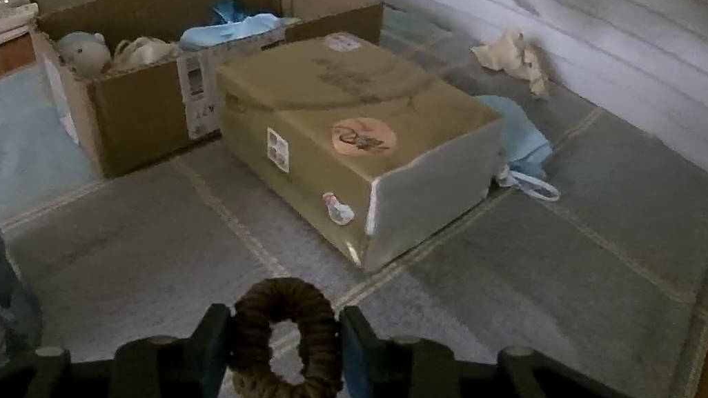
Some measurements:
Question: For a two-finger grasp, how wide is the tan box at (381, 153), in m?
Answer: About 0.138 meters.

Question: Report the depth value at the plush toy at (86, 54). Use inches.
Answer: About 12.9 inches.

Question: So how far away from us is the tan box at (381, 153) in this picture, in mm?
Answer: About 217 millimeters.

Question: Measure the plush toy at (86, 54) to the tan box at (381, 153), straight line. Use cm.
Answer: About 22.5 centimeters.

